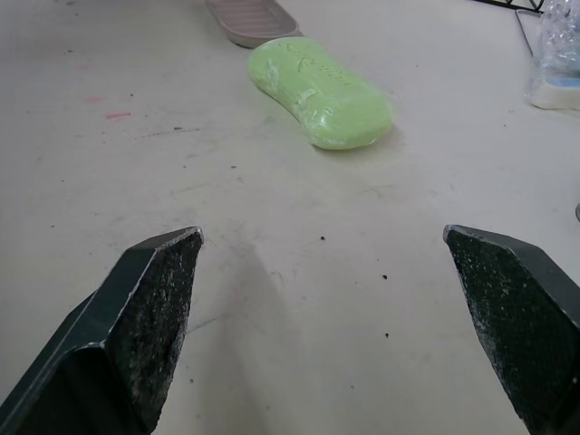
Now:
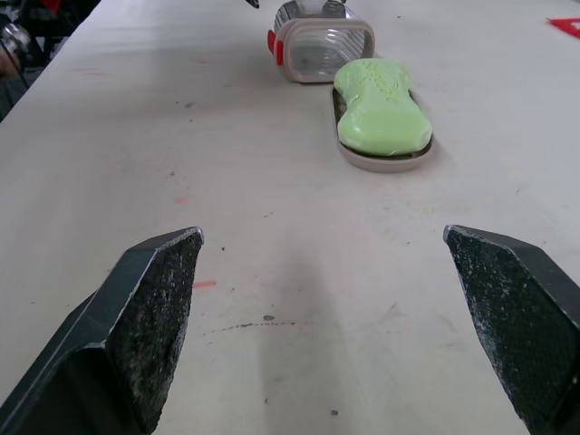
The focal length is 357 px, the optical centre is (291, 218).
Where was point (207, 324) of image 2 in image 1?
[129, 132]
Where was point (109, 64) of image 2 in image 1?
out of view
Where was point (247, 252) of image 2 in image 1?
[153, 94]
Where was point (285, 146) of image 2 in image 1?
[171, 34]
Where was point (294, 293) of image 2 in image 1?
[194, 113]
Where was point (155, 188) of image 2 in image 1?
[56, 59]
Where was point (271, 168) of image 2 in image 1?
[162, 47]
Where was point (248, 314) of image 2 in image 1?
[161, 125]
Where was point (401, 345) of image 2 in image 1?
[273, 133]
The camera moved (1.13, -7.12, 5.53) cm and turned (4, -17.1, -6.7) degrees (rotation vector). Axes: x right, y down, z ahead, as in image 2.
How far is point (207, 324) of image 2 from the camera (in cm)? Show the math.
Same point in image 1: (129, 132)
Lens distortion: small
With the camera's turn undone = (129, 132) rotated by (-4, 17.1, 6.7) degrees = (255, 153)
Parallax in y = 153 - 324 = -171 px
Pixels from centre = 153 - 218 = -65 px
Depth = (focal length * move down - pixels from centre * move ahead) / parallax = (357 * (-7.12) - (-65) * 5.53) / (-171) = (-2541.84 - (-359.45)) / (-171) = -2182.39 / (-171) = 12.8 cm
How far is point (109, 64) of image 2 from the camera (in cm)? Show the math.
Same point in image 1: out of view, so can't triangulate
Estimated depth ≈ 30.3 cm
